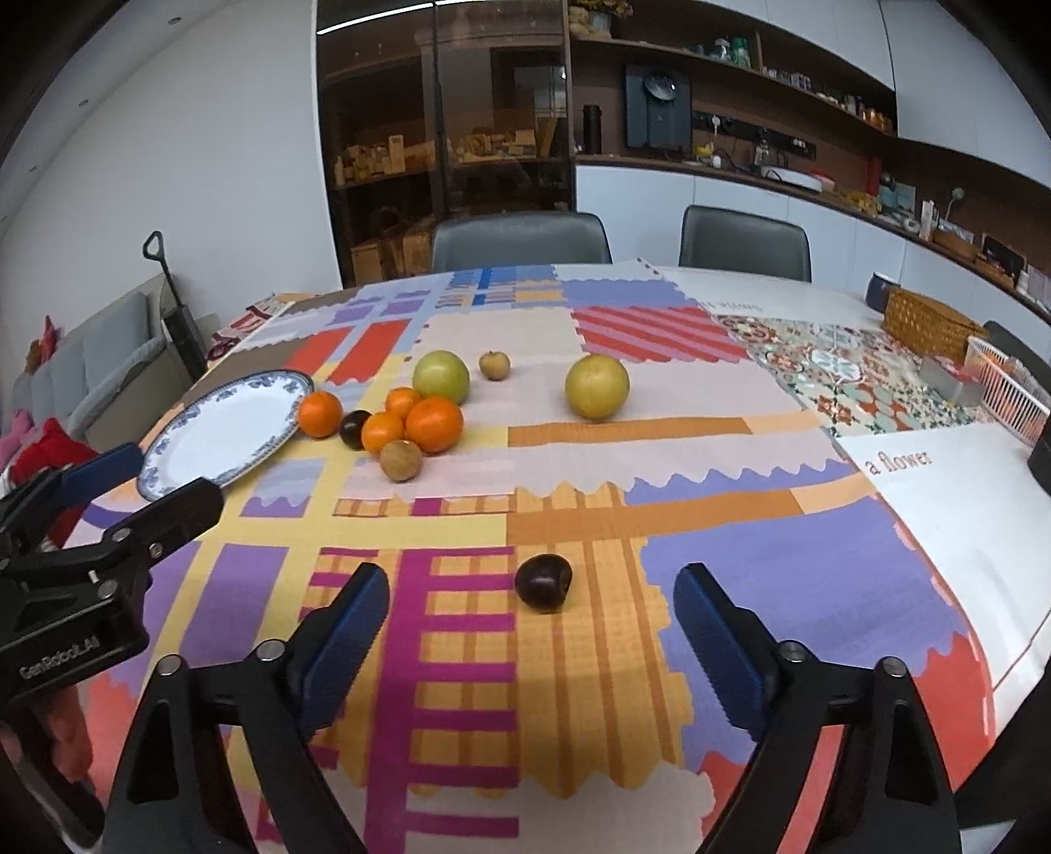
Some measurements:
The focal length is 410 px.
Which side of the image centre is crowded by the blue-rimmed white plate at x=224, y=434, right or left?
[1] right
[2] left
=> 2
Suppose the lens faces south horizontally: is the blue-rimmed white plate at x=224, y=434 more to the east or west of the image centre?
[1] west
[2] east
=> 2
